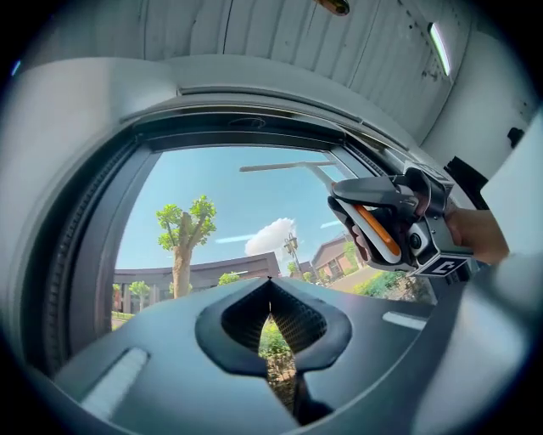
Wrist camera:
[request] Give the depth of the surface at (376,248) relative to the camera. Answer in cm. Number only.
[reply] 12.0
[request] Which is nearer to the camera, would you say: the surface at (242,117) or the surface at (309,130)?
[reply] surface at (242,117)
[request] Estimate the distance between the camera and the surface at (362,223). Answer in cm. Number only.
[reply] 12.8
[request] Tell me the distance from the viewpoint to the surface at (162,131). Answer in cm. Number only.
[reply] 26.1
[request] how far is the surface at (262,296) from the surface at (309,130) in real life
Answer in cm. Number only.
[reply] 50.2
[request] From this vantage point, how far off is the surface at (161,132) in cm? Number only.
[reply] 26.1
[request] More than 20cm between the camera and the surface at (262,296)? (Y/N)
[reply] N
